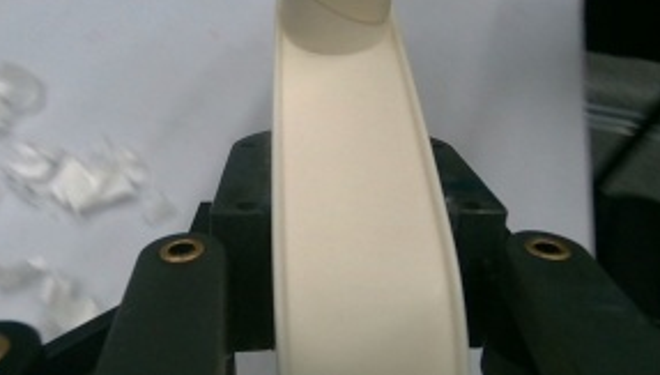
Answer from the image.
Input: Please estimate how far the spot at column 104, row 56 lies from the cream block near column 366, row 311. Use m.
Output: About 0.309 m
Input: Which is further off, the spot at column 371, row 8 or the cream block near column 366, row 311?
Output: The spot at column 371, row 8
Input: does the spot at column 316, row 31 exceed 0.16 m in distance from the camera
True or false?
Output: False
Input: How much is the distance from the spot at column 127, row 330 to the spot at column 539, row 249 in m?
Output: About 0.063 m
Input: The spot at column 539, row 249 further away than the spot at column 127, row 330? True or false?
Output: True
